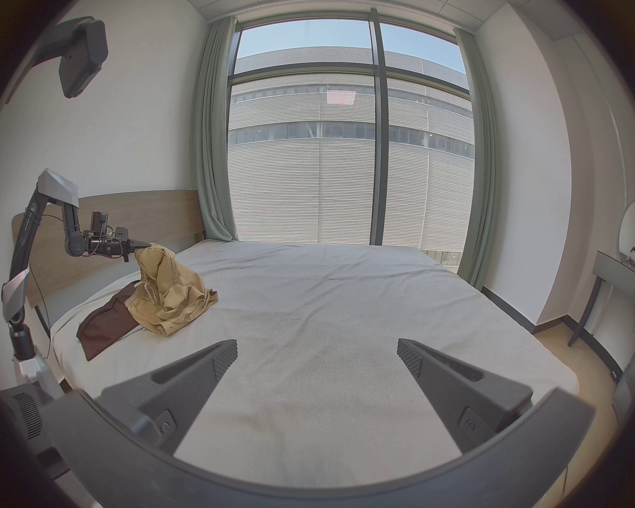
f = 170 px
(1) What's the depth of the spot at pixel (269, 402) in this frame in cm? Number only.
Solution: 27.1
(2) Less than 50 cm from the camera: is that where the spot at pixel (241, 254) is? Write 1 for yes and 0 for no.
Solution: 0
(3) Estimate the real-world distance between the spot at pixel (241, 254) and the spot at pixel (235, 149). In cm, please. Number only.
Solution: 101.5
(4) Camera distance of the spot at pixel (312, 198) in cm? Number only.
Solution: 148.1
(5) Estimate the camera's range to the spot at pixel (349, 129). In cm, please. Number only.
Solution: 129.8
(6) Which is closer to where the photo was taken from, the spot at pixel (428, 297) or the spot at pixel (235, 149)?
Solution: spot at pixel (428, 297)
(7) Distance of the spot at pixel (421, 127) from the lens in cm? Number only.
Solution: 115.4
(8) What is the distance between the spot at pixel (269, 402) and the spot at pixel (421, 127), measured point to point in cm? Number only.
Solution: 192.1
